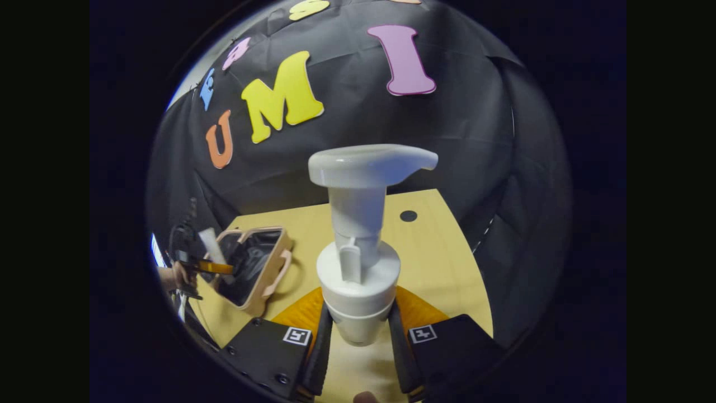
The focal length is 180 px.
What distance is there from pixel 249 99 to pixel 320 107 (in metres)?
0.327

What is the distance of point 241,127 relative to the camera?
58.0cm

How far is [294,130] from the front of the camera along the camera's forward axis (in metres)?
0.601

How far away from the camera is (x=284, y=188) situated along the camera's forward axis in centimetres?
76.6

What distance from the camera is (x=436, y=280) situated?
37.2 cm

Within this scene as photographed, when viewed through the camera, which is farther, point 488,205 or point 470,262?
point 488,205

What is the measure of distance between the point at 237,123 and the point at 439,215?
0.897m

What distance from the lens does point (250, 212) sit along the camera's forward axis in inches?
33.88

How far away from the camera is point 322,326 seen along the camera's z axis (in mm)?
84

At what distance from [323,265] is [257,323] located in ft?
0.181

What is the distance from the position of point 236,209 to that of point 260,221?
22.3 centimetres

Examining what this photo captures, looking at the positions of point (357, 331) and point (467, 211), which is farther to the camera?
point (467, 211)

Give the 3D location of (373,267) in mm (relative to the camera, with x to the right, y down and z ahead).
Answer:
(10, 27, 86)

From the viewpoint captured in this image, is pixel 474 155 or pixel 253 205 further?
pixel 253 205

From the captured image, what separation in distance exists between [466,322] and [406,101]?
67.6 centimetres

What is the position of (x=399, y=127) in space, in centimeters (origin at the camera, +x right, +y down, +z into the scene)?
(15.9, -36.3, 56.2)

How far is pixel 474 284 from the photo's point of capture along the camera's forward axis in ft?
1.078

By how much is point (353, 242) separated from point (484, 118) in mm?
785

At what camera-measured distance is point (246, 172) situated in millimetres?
710

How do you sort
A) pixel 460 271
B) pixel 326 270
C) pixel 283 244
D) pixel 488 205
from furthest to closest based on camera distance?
pixel 488 205 > pixel 283 244 > pixel 460 271 > pixel 326 270

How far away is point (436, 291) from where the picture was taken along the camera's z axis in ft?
1.136

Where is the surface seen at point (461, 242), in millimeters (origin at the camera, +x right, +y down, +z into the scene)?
(297, 74, 441)

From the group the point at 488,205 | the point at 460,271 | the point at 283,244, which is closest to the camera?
the point at 460,271
